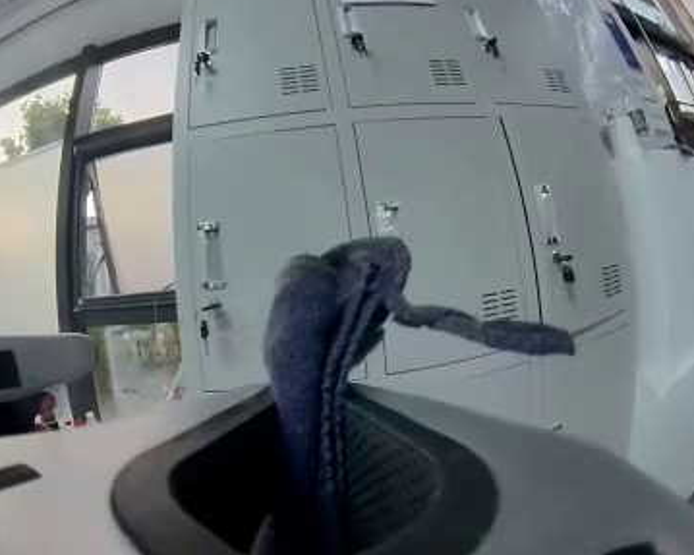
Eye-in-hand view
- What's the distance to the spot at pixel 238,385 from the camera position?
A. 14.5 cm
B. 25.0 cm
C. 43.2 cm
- C. 43.2 cm
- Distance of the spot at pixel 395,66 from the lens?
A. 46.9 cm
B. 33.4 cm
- A. 46.9 cm
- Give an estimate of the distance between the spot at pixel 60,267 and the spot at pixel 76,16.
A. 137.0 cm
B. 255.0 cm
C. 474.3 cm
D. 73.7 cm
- A. 137.0 cm
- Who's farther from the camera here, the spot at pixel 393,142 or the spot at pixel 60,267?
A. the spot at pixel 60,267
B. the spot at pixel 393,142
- A. the spot at pixel 60,267
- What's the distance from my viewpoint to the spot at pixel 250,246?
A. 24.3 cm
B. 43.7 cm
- B. 43.7 cm
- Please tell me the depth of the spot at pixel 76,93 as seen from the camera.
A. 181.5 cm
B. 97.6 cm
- B. 97.6 cm
